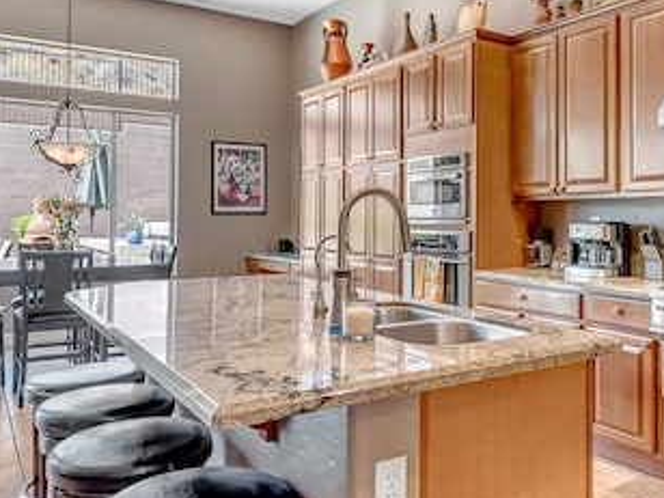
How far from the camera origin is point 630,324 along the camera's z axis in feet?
9.75

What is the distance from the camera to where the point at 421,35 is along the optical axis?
541 cm

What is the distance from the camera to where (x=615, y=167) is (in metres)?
3.35

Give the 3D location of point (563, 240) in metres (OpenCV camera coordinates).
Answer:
(1.50, -0.05, 4.08)

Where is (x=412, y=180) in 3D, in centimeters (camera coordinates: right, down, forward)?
(58, -48, 456)

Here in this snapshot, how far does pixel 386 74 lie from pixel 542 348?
3.69 m

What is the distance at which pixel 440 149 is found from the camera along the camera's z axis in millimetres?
4274

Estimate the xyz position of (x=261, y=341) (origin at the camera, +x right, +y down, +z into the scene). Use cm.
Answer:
(-17, 24, 178)

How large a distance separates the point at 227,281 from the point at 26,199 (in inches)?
161

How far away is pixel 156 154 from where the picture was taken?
7.05 meters

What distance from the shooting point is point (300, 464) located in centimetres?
165

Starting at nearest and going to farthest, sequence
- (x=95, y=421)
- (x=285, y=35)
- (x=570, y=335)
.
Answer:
(x=570, y=335) < (x=95, y=421) < (x=285, y=35)

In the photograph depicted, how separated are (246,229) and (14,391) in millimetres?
2964

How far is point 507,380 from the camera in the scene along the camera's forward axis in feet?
5.15

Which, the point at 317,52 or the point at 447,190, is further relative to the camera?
the point at 317,52

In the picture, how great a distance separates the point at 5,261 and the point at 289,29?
3950 millimetres

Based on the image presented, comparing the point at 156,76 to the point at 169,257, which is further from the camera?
the point at 156,76

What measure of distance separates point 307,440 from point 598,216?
2.81m

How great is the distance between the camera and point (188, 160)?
713 cm

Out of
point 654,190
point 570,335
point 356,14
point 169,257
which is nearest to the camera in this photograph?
point 570,335

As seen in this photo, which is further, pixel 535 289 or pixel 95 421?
pixel 535 289

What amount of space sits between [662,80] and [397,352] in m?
2.36

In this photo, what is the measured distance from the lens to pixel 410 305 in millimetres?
2317
